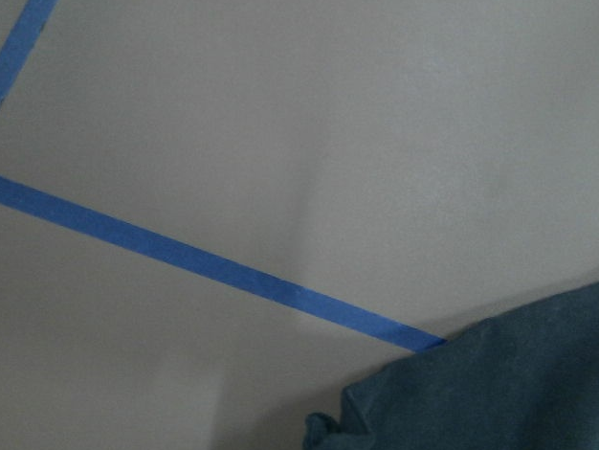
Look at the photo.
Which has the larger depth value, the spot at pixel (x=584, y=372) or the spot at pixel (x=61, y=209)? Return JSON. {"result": "spot at pixel (x=584, y=372)"}
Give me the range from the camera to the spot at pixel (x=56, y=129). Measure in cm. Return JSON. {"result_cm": 18.1}
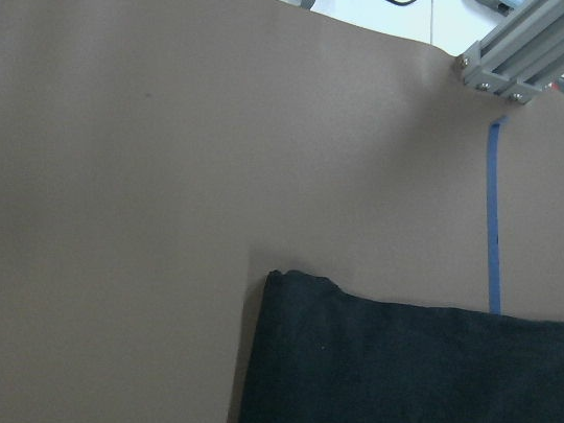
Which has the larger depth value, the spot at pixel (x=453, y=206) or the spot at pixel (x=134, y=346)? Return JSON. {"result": "spot at pixel (x=453, y=206)"}
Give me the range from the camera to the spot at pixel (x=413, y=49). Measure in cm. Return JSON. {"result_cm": 41.8}
